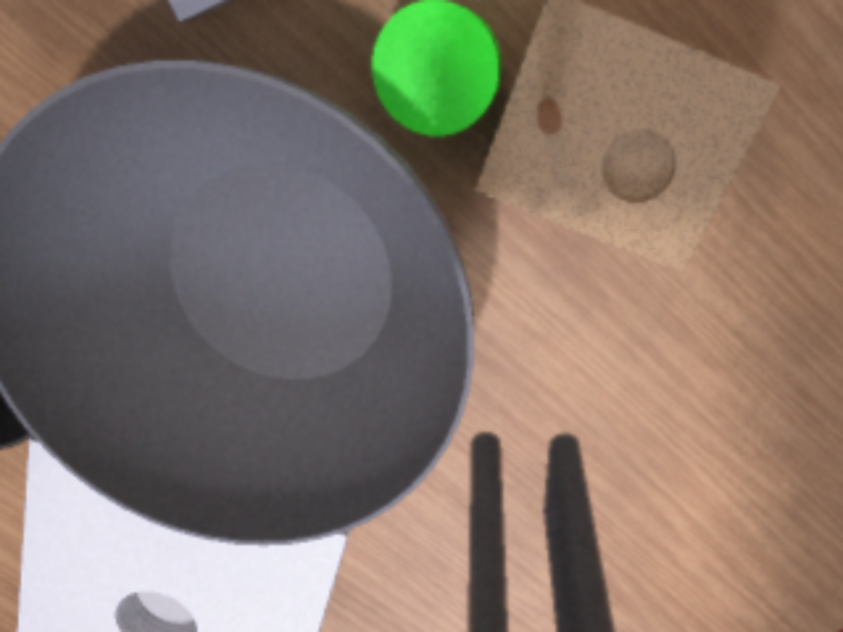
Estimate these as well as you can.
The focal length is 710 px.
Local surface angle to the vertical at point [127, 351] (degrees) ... 40
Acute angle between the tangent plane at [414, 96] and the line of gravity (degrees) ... 90
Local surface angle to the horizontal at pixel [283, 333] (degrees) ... 0
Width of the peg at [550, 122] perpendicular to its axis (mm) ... 7
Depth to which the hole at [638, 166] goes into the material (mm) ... 5
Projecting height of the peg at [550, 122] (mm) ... 36
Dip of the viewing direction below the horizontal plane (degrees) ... 67
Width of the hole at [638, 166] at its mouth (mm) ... 23
